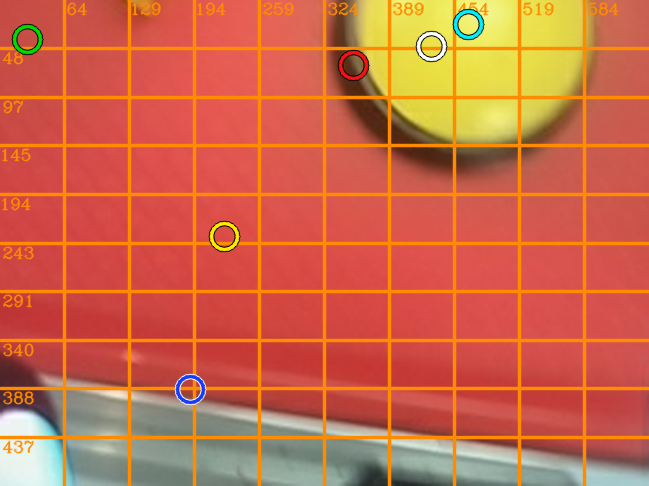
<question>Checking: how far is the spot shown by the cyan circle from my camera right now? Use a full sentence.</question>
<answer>The range from the camera to the spot shown by the cyan circle is 23.3 centimetres.</answer>
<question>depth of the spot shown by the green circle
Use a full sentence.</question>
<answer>In camera coordinates, the spot shown by the green circle has a depth of 26.5 centimetres.</answer>
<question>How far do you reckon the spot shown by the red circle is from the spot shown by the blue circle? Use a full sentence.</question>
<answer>The actual distance between the spot shown by the red circle and the spot shown by the blue circle is close to 11.7 centimetres.</answer>
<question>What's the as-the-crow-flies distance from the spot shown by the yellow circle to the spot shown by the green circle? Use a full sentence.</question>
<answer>Going straight from the spot shown by the yellow circle to the spot shown by the green circle covers 9.4 centimetres.</answer>
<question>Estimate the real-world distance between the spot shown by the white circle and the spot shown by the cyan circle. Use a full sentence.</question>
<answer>The direct distance between the spot shown by the white circle and the spot shown by the cyan circle works out to 1.3 centimetres.</answer>
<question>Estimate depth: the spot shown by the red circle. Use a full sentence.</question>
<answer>Relative to the camera, the spot shown by the red circle sits at a depth of 25.2 centimetres.</answer>
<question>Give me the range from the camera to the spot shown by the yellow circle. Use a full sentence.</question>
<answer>Looking through the camera, the spot shown by the yellow circle is about 26.8 centimetres away.</answer>
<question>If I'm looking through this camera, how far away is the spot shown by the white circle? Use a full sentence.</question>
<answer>Seen from the camera, the spot shown by the white circle lies at a depth of 23.5 centimetres.</answer>
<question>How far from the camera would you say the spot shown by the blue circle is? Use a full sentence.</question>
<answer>The range from the camera to the spot shown by the blue circle is 26.5 centimetres.</answer>
